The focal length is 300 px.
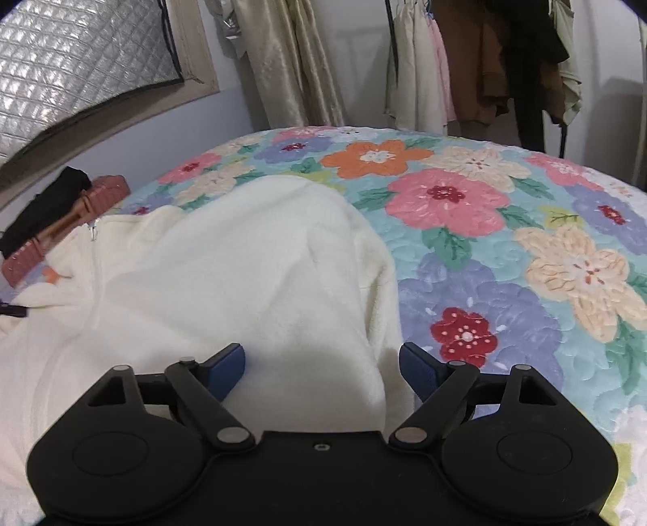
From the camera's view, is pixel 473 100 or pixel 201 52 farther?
pixel 201 52

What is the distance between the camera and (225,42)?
35.90 inches

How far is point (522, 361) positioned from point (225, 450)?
181mm

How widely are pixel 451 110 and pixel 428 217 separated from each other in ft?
1.910

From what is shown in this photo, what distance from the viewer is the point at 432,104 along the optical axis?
638 millimetres

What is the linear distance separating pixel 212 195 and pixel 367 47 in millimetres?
995

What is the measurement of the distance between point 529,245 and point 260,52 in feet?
3.422

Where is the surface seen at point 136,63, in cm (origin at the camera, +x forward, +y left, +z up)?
(65.6, 60.4, 71.6)

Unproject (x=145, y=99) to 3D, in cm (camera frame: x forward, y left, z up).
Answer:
(78.4, 61.2, 63.8)

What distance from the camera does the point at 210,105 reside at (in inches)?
39.52

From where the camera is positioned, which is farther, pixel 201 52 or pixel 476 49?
pixel 201 52

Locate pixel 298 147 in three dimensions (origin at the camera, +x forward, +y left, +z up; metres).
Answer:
(0.553, 0.043, 0.263)

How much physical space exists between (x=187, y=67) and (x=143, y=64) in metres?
0.211

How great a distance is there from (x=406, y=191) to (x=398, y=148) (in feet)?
0.598

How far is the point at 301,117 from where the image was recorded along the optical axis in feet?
3.265

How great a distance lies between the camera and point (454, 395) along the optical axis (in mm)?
72

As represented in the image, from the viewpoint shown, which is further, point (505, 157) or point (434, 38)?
point (434, 38)

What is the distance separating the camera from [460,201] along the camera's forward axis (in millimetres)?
306

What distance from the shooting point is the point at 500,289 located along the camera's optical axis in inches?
8.00

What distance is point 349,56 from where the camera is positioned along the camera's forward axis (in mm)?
992

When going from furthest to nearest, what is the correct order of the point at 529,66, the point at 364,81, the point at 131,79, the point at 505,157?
the point at 364,81 > the point at 131,79 > the point at 529,66 > the point at 505,157

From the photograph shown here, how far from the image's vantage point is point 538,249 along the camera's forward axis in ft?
0.745

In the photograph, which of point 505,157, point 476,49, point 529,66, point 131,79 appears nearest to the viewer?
point 505,157
